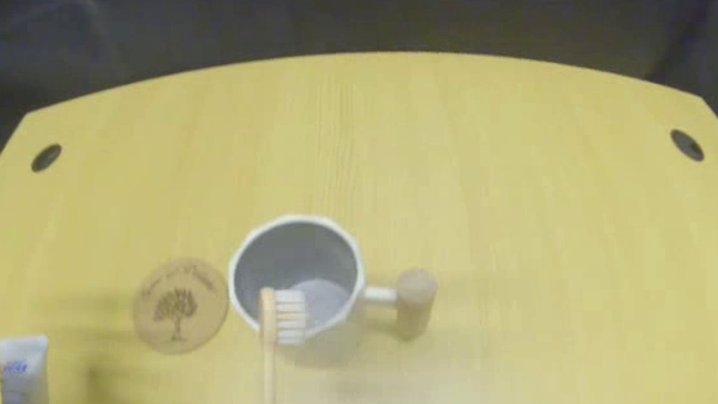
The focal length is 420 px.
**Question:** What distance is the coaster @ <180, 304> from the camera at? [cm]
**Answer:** Roughly 31.1 cm from the viewpoint.

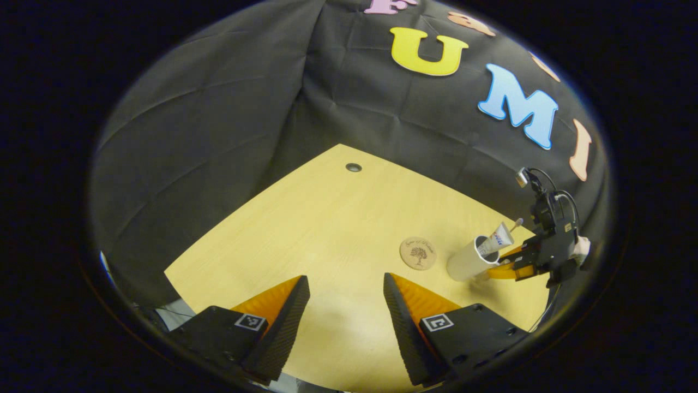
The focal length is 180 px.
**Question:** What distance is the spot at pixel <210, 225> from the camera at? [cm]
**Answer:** Roughly 66.5 cm from the viewpoint.

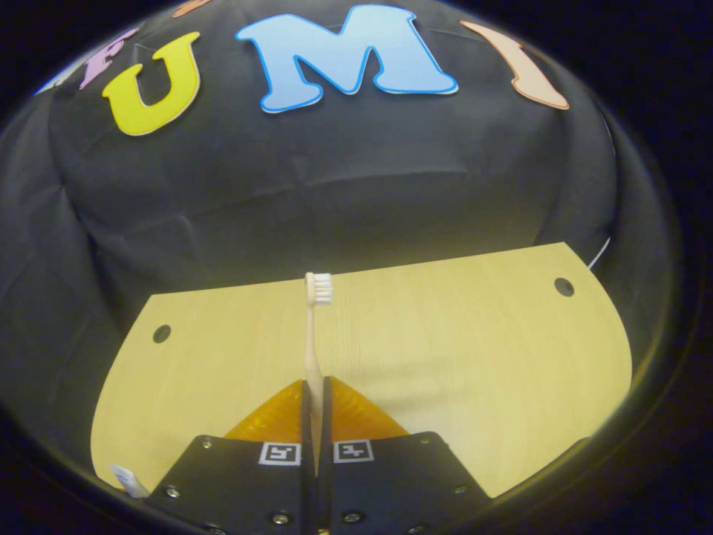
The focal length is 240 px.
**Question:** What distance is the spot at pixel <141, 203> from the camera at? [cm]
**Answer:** Roughly 45.1 cm from the viewpoint.

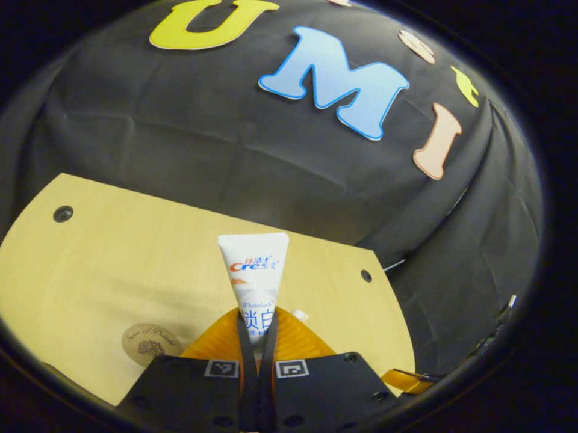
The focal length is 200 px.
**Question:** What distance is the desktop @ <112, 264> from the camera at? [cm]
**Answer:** Roughly 23.4 cm from the viewpoint.

